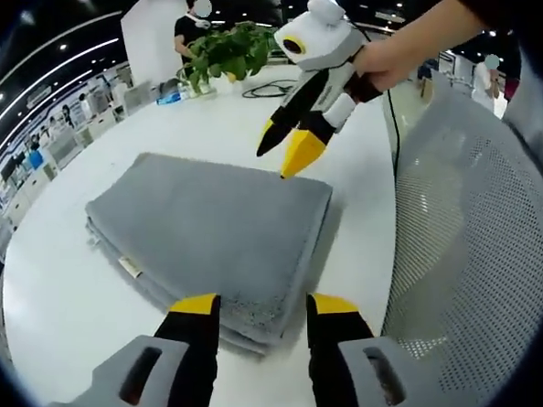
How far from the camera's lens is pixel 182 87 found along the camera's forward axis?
67.4 cm

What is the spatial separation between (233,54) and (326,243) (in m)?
0.68

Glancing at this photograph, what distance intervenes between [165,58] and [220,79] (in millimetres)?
2623

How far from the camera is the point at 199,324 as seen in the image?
0.229ft

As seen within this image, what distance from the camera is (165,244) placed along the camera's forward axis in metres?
0.17

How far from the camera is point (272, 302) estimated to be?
0.12 m

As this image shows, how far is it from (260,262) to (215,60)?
70.4 centimetres

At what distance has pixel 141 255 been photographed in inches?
6.27

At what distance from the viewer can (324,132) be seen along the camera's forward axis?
0.545 ft

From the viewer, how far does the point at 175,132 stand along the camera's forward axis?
0.43 metres

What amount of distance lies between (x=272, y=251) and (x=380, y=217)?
0.13 m

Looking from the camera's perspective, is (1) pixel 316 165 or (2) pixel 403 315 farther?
(1) pixel 316 165

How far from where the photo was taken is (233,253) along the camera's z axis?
157 millimetres

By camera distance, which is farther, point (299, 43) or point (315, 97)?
point (315, 97)

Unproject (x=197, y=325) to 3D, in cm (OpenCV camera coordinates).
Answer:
(-3.2, 5.3, 6.9)

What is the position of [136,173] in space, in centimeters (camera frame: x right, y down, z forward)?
(-23.3, -5.4, 27.5)

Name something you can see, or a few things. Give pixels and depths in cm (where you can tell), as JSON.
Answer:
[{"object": "white table", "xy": [58, 305]}, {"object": "potted plant", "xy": [225, 51], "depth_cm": 51.5}, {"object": "grey towel", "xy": [205, 232], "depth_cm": 17.7}, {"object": "person", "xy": [194, 21]}]

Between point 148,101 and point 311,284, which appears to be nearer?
point 311,284
